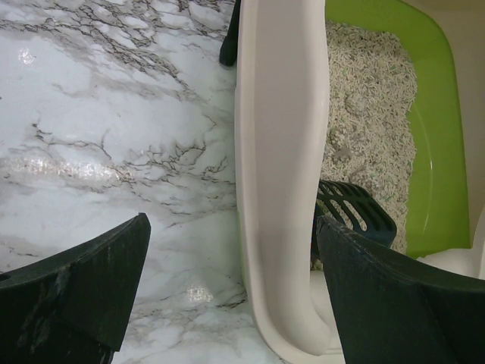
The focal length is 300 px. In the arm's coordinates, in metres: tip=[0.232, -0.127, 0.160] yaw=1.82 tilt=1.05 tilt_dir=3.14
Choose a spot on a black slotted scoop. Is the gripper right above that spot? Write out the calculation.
Black slotted scoop: pixel (345, 201)
Going straight down, the gripper lands at: (176, 222)
Error right in the picture ≈ 0.143 m
Error up in the picture ≈ 0.018 m
Picture right, in the arm's axes = (cos(yaw), sin(yaw)) = (cos(1.82), sin(1.82)) = (-0.247, 0.969)
Picture up, in the arm's axes = (-sin(yaw), cos(yaw)) = (-0.969, -0.247)
Move = error right × picture right + error up × picture up = 0.143 × (-0.247, 0.969) + 0.018 × (-0.969, -0.247) = (-0.053, 0.134) m
New position = tip + move = (0.232, -0.127) + (-0.053, 0.134) = (0.179, 0.007) m
Distance to move = √((-0.053)² + 0.134²) = 0.144 m
Lined up (within 0.02 m)? 0.144 ≥ 0.02, so no
